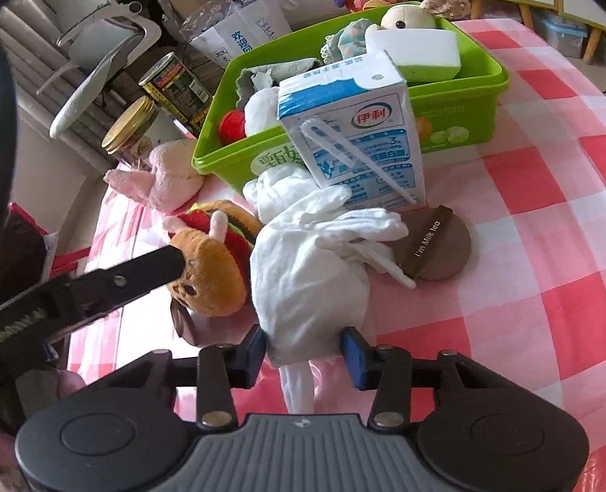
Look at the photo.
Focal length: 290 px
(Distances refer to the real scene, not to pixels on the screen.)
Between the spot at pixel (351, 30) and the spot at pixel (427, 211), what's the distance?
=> about 21.3 cm
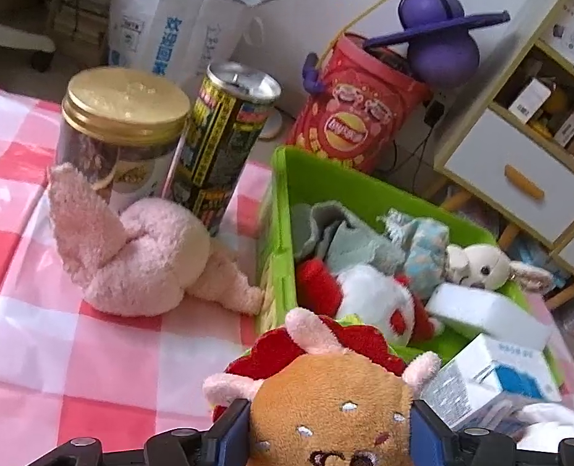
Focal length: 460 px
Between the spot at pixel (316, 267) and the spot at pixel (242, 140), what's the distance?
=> about 10.0 cm
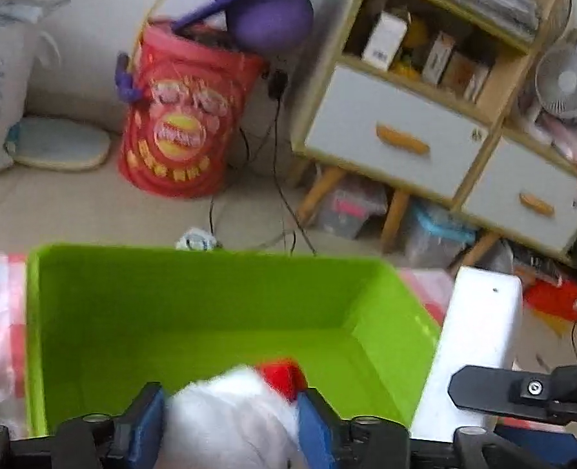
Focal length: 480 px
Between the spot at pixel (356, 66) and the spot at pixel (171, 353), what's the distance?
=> about 73.1 cm
